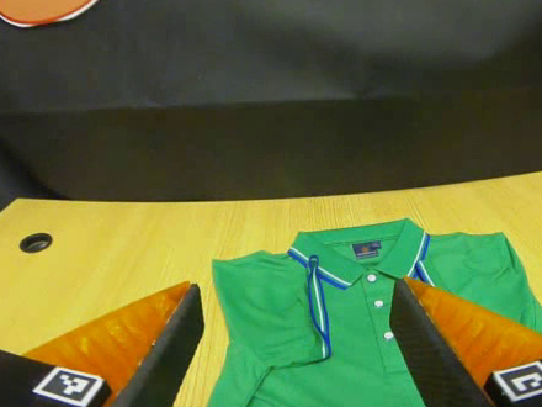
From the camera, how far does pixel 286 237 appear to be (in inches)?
19.71

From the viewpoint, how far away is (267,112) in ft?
1.650

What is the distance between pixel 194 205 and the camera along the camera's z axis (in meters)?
0.589

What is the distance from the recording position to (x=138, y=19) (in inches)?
17.99

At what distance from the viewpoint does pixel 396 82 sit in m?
0.459

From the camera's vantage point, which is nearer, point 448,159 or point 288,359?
point 288,359

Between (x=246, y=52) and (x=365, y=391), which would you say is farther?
(x=246, y=52)

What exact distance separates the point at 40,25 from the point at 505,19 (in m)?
0.668

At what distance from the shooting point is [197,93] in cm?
49.7

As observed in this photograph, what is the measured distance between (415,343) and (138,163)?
52.2 cm

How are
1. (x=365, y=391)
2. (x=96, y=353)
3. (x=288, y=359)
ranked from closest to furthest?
(x=96, y=353), (x=365, y=391), (x=288, y=359)

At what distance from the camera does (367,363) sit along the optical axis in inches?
11.89

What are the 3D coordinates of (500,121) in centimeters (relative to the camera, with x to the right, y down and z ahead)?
(33.2, -12.2, 48.8)

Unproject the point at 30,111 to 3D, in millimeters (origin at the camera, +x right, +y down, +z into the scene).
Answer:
(-386, -143, 526)

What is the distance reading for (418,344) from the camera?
11.8 centimetres

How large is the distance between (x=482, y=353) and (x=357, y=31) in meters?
0.446

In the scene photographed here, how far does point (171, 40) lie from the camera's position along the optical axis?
18.42 inches

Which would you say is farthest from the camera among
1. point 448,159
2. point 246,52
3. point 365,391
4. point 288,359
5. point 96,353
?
point 448,159

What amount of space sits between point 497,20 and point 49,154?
2.298 ft

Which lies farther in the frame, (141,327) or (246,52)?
(246,52)

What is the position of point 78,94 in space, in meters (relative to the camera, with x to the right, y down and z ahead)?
(-0.288, -0.168, 0.511)

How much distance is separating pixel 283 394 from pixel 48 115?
532 mm

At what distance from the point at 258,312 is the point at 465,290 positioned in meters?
0.208
